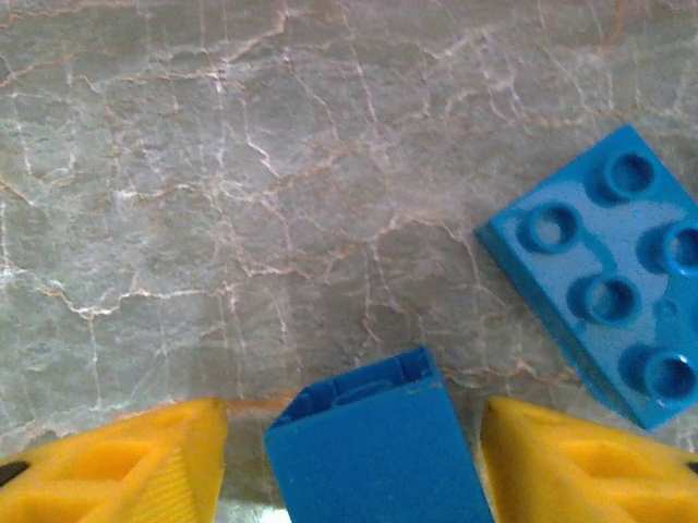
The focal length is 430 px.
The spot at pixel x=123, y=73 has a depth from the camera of 112 millimeters.
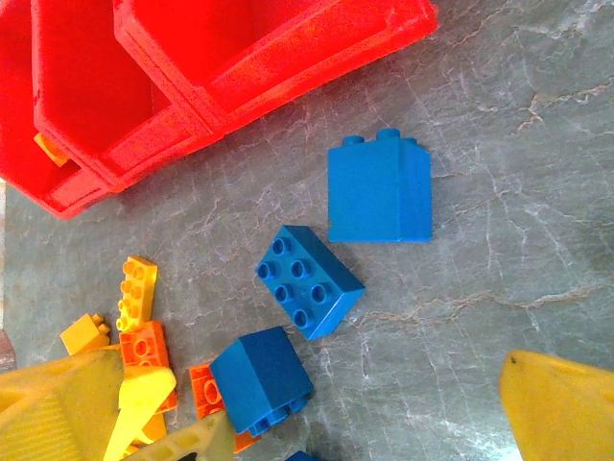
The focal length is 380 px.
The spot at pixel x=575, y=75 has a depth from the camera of 128 millimeters.
